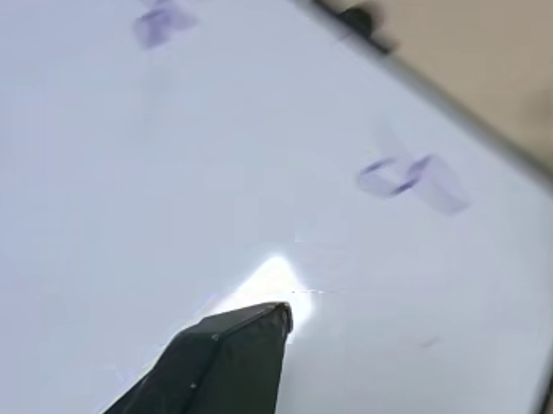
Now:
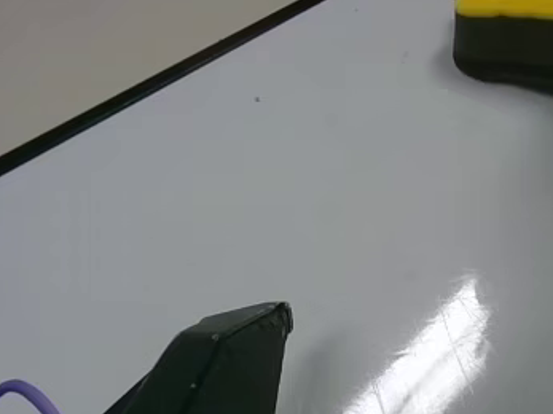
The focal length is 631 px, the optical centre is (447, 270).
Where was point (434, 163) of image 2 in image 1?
[86, 178]
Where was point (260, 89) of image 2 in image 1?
out of view
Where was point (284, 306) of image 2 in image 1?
on the gripper
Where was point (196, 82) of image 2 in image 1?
out of view
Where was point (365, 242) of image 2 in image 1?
out of view
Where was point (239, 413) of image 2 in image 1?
on the gripper
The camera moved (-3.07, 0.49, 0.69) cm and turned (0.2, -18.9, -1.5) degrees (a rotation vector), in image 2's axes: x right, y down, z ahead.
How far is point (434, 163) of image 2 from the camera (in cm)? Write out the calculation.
In image 1: (86, 178)
Lens distortion: too large to triangulate
Depth ≈ 16.9 cm
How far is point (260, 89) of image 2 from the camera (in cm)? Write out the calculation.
In image 1: out of view, so can't triangulate
Depth ≈ 16.9 cm
